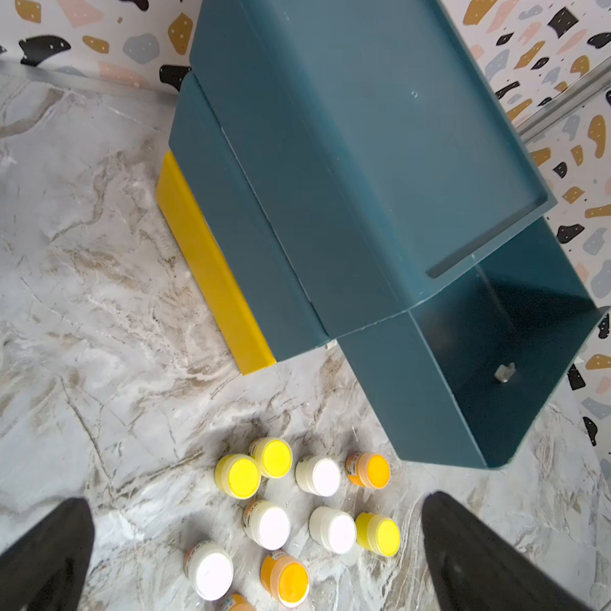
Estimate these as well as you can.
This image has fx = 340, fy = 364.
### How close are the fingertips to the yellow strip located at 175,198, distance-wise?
28.3 centimeters

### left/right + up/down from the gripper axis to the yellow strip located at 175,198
left by 7.5 centimeters, up by 3.8 centimeters

